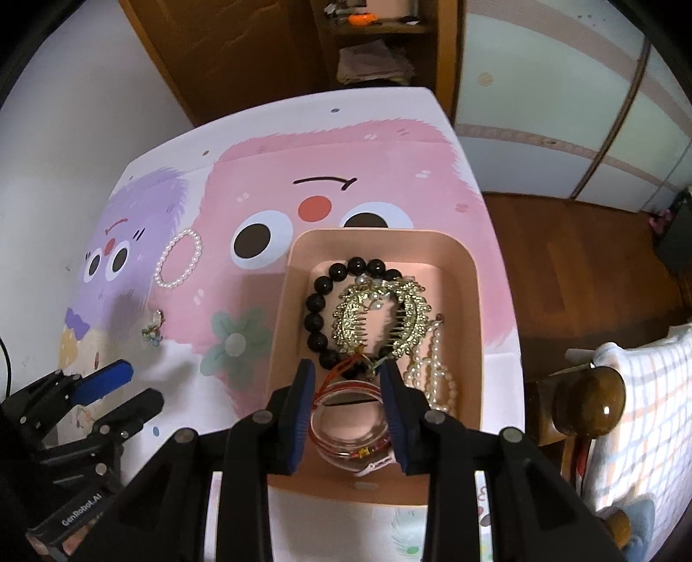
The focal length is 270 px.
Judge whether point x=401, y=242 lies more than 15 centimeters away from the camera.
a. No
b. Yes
b.
